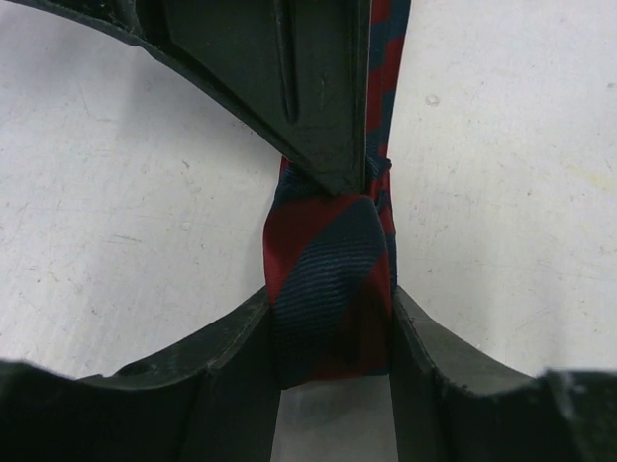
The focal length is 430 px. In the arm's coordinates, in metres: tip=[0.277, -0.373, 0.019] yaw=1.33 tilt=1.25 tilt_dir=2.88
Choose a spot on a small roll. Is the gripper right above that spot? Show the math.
Small roll: at (325, 257)
Spot straight below the gripper: (336, 291)
Offset right in the picture ~ -0.004 m
Offset up in the picture ~ 0.001 m
Picture right, in the arm's axes = (cos(yaw), sin(yaw)) = (cos(1.33), sin(1.33)) = (0.238, 0.971)
Picture up, in the arm's axes = (-sin(yaw), cos(yaw)) = (-0.971, 0.238)
Move = offset right * picture right + offset up * picture up = -0.004 * (0.238, 0.971) + 0.001 * (-0.971, 0.238) = (-0.002, -0.004) m
New position = tip + move = (0.277, -0.373) + (-0.002, -0.004) = (0.275, -0.377) m
Length of the move = sqrt((-0.002)**2 + (-0.004)**2) = 0.004 m
Lined up (within 0.02 m)? 0.004 < 0.02, so yes
